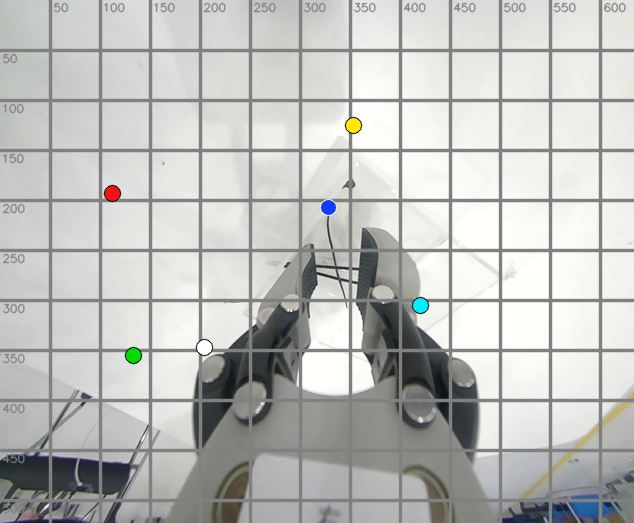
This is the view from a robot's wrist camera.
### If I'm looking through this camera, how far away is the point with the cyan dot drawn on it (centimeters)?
17.8 cm.

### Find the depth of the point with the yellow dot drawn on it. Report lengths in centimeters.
10.6 cm.

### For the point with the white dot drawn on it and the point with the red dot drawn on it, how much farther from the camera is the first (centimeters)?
7.9 cm.

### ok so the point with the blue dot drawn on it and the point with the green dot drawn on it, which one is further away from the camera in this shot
The point with the green dot drawn on it.

